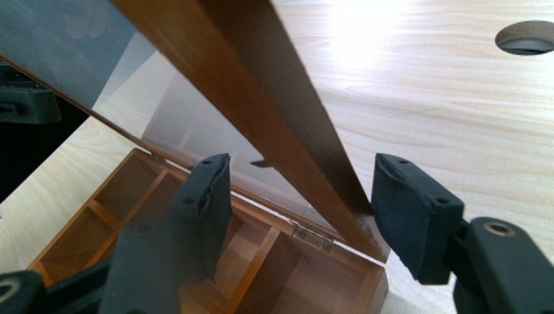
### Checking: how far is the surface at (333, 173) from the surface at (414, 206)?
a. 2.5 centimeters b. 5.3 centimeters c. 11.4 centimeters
a.

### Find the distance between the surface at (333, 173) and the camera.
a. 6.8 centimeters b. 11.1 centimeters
a.

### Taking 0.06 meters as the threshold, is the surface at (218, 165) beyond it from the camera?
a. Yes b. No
a.

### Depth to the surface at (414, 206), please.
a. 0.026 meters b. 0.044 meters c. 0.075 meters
c.

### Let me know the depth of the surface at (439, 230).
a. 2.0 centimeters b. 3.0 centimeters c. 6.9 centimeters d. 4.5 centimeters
c.

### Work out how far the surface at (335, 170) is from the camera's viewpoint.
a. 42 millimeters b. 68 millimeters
b.

